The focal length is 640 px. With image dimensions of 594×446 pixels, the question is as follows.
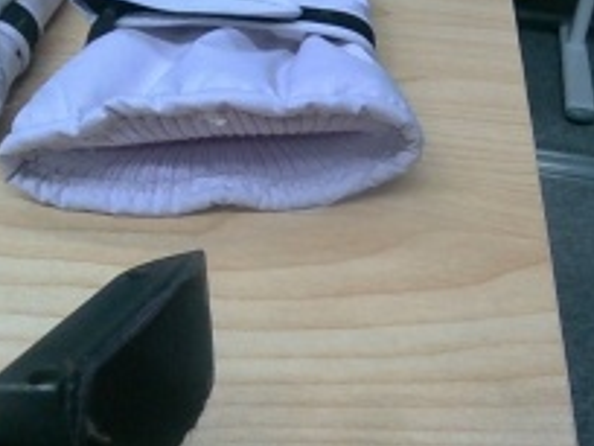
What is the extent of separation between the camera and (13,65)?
23.3 centimetres

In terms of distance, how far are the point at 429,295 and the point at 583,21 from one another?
5.388 ft

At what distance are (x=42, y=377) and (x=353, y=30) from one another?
178 millimetres

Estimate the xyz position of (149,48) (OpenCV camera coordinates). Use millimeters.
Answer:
(-43, -53, 205)

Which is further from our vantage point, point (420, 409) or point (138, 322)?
point (420, 409)

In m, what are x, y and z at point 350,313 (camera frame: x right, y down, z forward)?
(0.014, 0.023, 0.161)

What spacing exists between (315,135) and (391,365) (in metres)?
0.07

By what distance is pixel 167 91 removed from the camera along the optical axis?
0.18 metres

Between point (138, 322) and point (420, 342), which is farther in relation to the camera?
point (420, 342)

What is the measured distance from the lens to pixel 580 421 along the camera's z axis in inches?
31.33

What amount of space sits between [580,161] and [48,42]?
1.17m

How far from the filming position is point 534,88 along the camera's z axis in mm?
1460

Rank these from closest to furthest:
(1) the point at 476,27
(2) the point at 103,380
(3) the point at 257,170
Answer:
(2) the point at 103,380 < (3) the point at 257,170 < (1) the point at 476,27

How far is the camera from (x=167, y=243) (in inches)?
7.27

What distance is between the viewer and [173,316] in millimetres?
85

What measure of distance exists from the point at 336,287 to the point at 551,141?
1.25 metres

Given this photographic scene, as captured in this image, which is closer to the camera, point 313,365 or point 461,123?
point 313,365

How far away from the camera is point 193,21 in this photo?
208 mm

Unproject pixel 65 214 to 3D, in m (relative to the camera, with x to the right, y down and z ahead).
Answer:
(-0.065, -0.002, 0.196)

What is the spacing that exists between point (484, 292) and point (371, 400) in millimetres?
47

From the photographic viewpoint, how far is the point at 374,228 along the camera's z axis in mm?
187

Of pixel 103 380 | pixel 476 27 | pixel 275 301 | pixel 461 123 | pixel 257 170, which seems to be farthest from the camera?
pixel 476 27

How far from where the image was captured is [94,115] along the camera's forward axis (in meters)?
0.18
